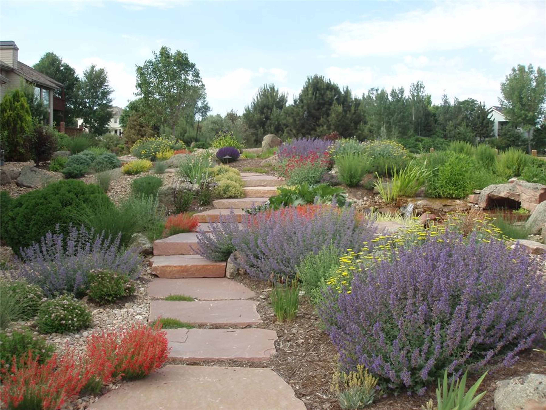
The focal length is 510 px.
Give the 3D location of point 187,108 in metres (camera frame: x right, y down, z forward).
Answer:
(-4.43, -4.98, 26.34)

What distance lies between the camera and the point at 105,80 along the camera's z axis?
43.2 m

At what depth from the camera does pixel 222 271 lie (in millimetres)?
5918

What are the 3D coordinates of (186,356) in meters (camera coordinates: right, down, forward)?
(-0.62, 1.09, 3.65)

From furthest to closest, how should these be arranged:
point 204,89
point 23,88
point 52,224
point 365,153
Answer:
point 204,89 → point 23,88 → point 365,153 → point 52,224

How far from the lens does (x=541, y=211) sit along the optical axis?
808 cm

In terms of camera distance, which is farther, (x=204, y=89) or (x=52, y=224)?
(x=204, y=89)

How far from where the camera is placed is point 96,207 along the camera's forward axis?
20.9ft

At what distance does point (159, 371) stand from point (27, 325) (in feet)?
4.44

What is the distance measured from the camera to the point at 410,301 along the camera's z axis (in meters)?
2.97

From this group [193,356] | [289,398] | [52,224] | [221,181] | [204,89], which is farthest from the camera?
[204,89]

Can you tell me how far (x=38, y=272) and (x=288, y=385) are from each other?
289 centimetres

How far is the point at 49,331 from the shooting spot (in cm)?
397

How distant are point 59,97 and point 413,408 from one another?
1620 inches

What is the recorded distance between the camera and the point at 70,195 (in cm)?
639

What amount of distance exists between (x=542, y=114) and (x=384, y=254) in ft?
140

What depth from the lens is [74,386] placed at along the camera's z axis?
2.89m

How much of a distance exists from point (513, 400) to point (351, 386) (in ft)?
2.78

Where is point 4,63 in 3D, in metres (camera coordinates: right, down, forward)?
(-14.30, -7.54, 27.02)

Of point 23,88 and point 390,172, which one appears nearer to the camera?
point 390,172

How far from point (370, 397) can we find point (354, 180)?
24.3 feet

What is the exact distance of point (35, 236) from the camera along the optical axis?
6.05 meters

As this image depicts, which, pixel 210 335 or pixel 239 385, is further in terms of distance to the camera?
pixel 210 335
